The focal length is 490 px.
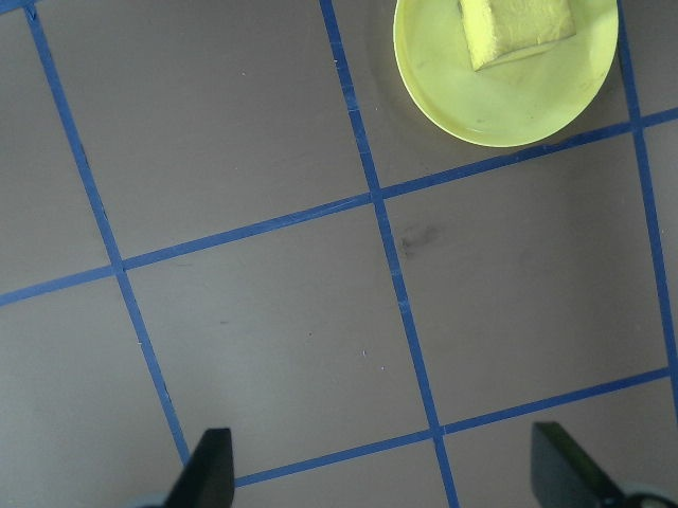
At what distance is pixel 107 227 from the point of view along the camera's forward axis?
44.1 cm

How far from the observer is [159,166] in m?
0.43

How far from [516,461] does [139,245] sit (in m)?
0.42

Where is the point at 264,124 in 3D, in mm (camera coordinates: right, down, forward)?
(-69, -113, 428)

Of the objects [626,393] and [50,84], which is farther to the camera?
[626,393]

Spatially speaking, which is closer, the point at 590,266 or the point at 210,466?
the point at 210,466

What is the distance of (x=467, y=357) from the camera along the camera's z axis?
1.533 ft

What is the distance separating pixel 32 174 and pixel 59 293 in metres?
0.11

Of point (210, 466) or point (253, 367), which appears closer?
point (210, 466)

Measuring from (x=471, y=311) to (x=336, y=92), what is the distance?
235 mm

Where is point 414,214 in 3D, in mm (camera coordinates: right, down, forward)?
(65, -35, 444)

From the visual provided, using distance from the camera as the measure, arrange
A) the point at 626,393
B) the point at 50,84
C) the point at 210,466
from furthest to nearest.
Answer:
the point at 626,393, the point at 50,84, the point at 210,466

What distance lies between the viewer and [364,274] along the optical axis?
452 mm

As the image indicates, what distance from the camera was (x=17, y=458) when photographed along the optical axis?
479 mm

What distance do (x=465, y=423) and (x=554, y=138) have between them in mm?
281

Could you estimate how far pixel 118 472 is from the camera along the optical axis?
0.48m

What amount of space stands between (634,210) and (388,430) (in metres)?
0.31

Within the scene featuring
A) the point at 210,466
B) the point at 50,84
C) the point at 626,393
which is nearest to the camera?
the point at 210,466

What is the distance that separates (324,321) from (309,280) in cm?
4.1

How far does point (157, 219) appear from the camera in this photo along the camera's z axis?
44.1 centimetres

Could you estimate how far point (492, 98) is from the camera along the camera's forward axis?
424mm

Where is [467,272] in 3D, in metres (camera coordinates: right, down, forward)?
(0.115, 0.018, 0.453)

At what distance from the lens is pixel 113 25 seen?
413 millimetres
